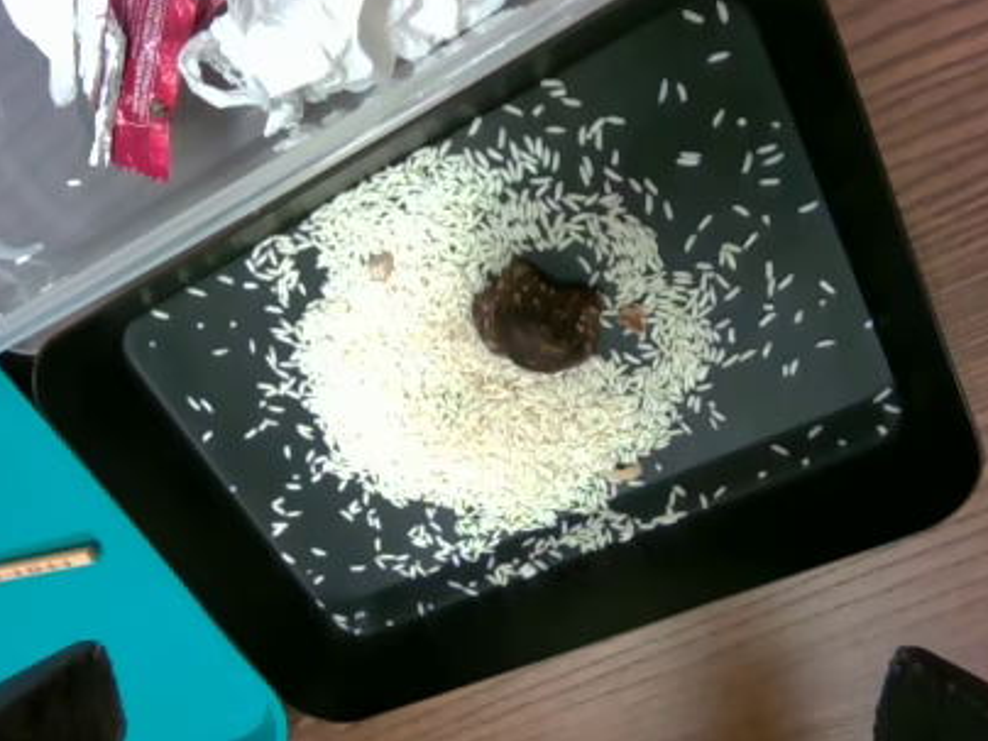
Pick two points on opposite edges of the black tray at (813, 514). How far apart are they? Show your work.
Physical size ≈ 28.1 cm
Edges: (111, 491), (895, 214)
Size in pixels = √((895 − 111)² + (491 − 214)²) = 831 px
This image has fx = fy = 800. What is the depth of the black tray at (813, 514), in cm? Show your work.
Depth = focal length × physical size / size in pixels = 800 × 28.1 / 831 = 27.1 cm
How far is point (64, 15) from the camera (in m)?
0.22
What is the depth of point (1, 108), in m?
0.26
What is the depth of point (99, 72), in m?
0.22
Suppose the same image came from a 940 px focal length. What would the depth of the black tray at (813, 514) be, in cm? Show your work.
Depth = focal length × physical size / size in pixels = 940 × 28.1 / 831 = 31.8 cm
